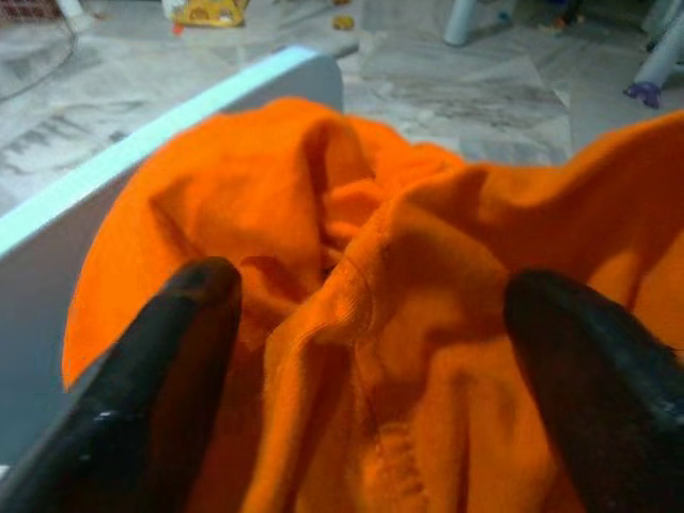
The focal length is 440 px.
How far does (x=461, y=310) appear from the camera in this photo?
9.9 cm

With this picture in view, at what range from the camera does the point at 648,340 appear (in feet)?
0.217

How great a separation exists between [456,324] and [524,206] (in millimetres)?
31

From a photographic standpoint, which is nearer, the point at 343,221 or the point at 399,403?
the point at 399,403

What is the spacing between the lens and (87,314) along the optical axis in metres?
0.116

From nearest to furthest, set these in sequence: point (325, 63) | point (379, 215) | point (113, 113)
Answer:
point (379, 215) → point (325, 63) → point (113, 113)

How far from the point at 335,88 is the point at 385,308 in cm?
31.1

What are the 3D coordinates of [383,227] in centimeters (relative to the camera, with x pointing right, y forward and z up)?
(0.8, 9.2, 0.6)

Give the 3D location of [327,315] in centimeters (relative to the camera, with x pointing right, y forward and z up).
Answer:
(-0.3, 8.6, -1.2)

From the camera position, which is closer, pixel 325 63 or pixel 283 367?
pixel 283 367

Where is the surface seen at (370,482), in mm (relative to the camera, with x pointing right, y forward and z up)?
(5, 83, -44)

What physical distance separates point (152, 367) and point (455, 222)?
0.069 m

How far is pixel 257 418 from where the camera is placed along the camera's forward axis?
0.081 m

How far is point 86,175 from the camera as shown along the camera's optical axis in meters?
0.234

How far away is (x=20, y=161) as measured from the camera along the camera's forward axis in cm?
108.0

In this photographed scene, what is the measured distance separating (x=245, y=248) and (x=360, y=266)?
0.114ft

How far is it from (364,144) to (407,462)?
0.315ft

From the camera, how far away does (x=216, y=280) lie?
0.285 feet

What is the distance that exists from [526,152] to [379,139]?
114.3 centimetres

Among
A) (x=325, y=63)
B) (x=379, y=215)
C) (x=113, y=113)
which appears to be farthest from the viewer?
(x=113, y=113)

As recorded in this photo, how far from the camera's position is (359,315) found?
0.292ft

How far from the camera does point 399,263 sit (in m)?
0.093

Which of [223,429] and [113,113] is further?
[113,113]
